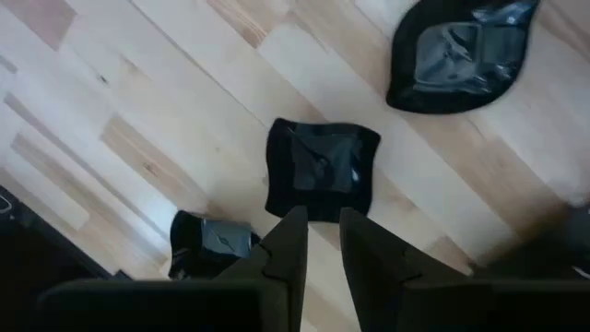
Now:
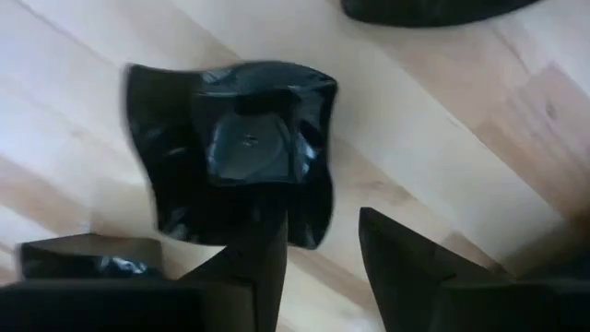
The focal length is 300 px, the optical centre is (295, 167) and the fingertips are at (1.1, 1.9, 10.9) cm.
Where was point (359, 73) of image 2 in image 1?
[392, 133]
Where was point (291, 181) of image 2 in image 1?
[344, 190]
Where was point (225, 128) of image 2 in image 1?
[308, 155]
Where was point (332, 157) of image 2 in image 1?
[373, 178]
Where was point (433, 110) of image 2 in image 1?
[433, 157]
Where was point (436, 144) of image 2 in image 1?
[434, 176]
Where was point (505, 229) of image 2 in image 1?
[475, 235]
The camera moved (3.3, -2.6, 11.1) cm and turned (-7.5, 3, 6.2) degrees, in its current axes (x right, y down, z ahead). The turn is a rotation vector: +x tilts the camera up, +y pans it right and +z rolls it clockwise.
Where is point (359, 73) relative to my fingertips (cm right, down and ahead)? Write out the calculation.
In image 1: (392, 133)
Lens distortion: small, but the shift is too small to rely on once the turn is undone
Depth ≈ 14.1 cm
Right of the camera = (x - centre x) * depth / focal length = (359 - 295) * 14.1 / 300 = 3.0 cm
Down from the camera = (y - centre y) * depth / focal length = (73 - 167) * 14.1 / 300 = -4.4 cm
Offset = (right, down, depth) - fingertips = (3.0, -4.4, 14.1) - (1.1, 1.9, 10.9) = (1.9, -6.3, 3.2) cm
Between the fingers? no
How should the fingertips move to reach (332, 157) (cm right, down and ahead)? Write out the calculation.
In image 1: (373, 178)
Lens distortion: small, but the shift is too small to rely on once the turn is undone
Depth ≈ 16.0 cm
Right of the camera = (x - centre x) * depth / focal length = (332 - 295) * 16.0 / 300 = 2.0 cm
Down from the camera = (y - centre y) * depth / focal length = (157 - 167) * 16.0 / 300 = -0.5 cm
Offset = (right, down, depth) - fingertips = (2.0, -0.5, 16.0) - (1.1, 1.9, 10.9) = (0.9, -2.4, 5.1) cm
Between the fingers? no
